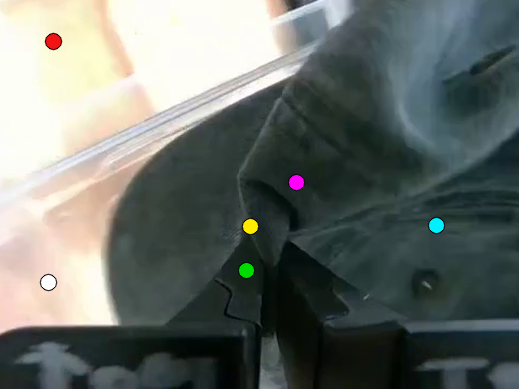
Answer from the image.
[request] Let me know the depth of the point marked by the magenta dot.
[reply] That's 10.5 centimetres.
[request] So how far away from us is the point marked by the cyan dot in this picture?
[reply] That's 15.3 centimetres.
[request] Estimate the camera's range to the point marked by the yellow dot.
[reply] Roughly 10.0 centimetres.
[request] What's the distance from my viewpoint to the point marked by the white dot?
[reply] Roughly 19.9 centimetres.
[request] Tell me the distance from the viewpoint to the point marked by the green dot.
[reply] The depth is 7.9 centimetres.
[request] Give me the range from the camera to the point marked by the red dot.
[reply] It's roughly 19.2 centimetres from the lens.
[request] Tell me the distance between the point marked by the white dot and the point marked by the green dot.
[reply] Estimated: 17.4 centimetres.
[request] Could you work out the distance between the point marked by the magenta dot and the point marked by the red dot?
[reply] 17.6 centimetres
